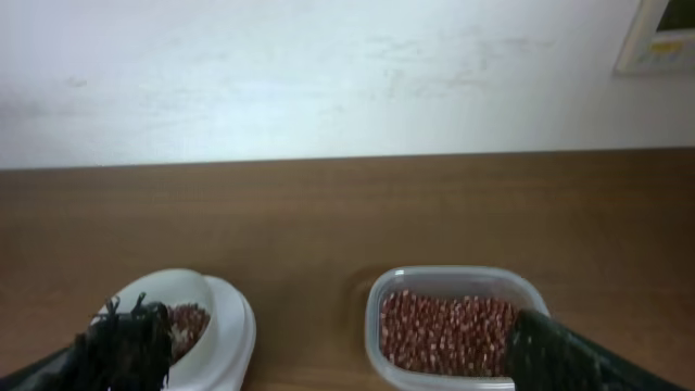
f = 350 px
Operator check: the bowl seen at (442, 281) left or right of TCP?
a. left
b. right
b.
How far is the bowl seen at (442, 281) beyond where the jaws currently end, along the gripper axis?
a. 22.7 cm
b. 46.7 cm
a.
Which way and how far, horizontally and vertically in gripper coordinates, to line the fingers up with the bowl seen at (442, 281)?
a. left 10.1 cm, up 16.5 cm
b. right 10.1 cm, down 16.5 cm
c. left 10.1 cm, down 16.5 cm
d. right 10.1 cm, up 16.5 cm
b.
